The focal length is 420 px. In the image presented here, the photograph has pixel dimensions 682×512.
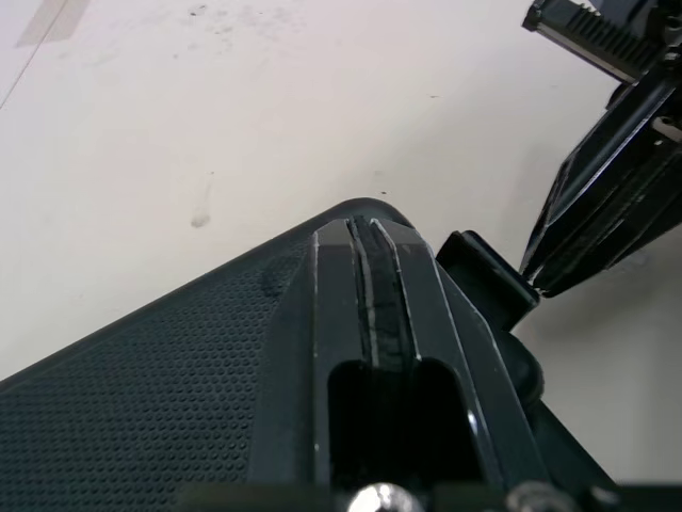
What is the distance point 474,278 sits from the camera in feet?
0.382

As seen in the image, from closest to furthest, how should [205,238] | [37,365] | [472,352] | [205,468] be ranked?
1. [472,352]
2. [205,468]
3. [37,365]
4. [205,238]

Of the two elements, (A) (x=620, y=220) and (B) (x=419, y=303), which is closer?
(B) (x=419, y=303)

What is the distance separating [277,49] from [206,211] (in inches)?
6.83

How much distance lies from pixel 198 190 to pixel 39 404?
142 millimetres

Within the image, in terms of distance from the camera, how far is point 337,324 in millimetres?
60

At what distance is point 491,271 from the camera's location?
0.372 feet

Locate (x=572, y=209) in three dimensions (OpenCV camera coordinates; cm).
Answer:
(6.7, -1.3, 12.0)

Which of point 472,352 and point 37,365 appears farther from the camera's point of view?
point 37,365

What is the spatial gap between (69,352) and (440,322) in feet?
0.414

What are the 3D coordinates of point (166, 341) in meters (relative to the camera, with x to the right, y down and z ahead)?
(-0.052, 0.026, 0.123)

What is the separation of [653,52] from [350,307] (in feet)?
0.490

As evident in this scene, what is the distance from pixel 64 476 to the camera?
0.360 feet

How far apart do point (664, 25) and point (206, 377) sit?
181mm

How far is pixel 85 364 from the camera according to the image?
0.127 m

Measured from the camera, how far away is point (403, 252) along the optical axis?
7.2 centimetres

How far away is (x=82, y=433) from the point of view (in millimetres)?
115

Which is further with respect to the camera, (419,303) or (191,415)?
(191,415)

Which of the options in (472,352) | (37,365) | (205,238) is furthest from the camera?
(205,238)

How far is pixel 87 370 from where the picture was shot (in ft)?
0.413

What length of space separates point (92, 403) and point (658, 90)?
0.187 meters

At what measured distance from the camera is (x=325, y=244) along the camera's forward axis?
0.243 ft

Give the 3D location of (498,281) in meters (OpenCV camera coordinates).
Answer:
(0.042, 0.007, 0.113)
